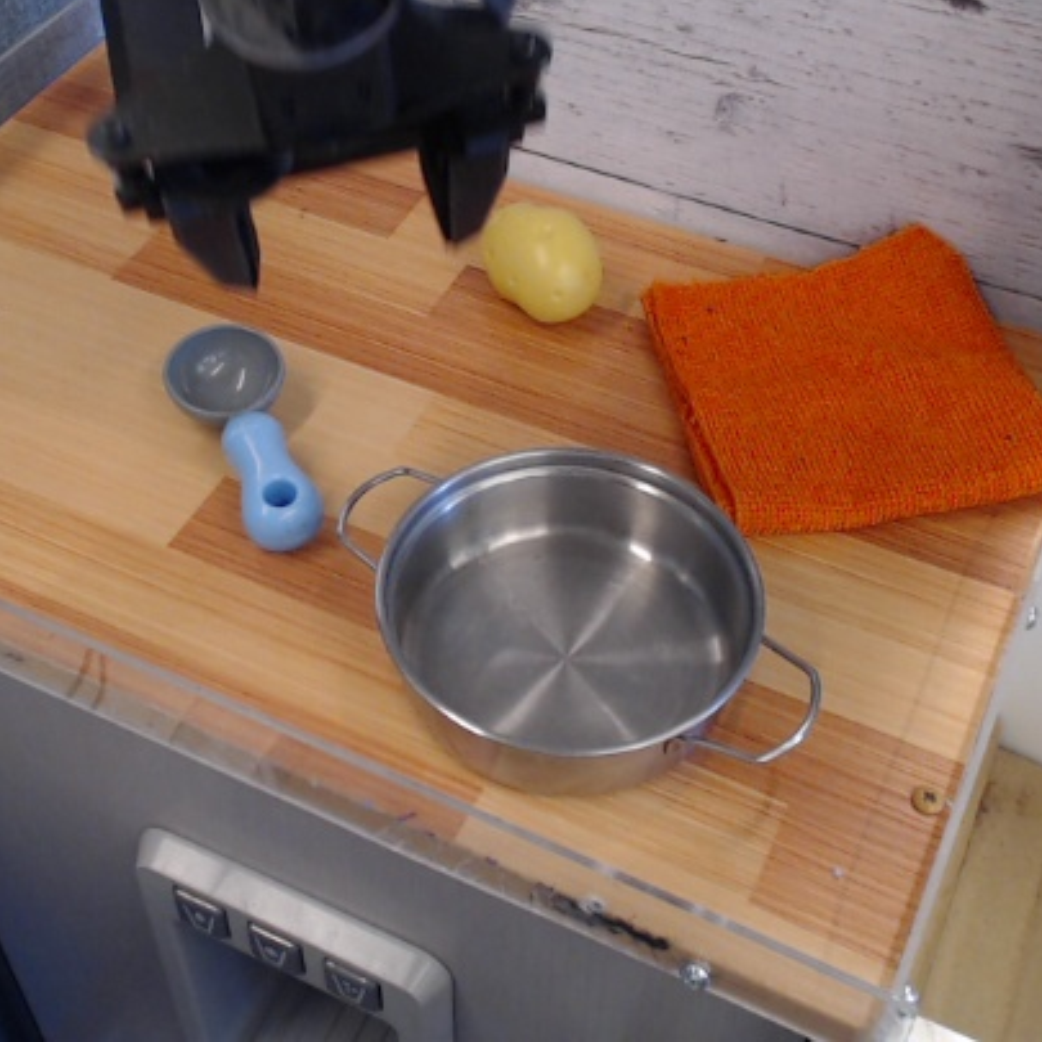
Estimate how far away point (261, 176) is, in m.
0.36
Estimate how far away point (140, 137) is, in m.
0.34
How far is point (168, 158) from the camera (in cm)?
33.5
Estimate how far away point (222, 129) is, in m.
0.34
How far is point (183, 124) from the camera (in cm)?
33.6
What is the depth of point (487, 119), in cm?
35.3
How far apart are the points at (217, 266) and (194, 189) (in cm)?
3.1
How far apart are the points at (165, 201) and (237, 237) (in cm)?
2.2
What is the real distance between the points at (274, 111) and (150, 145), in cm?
3.1
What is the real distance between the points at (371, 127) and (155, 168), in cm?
5.0
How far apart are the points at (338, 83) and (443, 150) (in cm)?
4.6
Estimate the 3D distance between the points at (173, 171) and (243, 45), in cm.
6.1
